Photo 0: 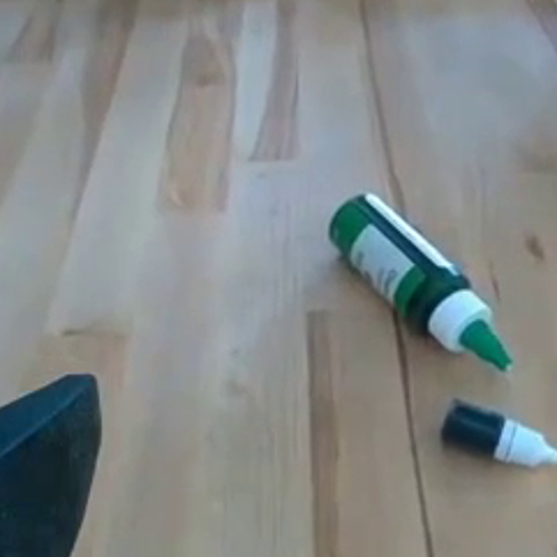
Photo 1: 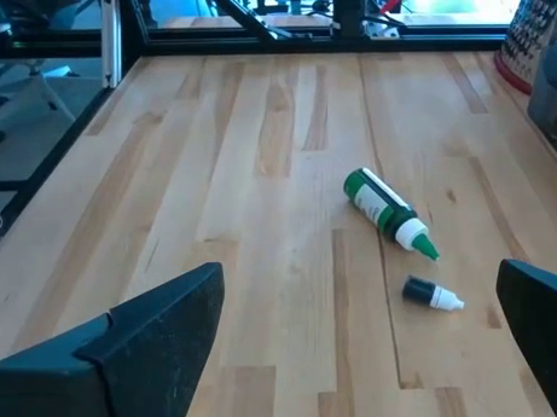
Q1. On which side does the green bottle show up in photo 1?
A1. right

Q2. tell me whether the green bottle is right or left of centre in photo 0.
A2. right

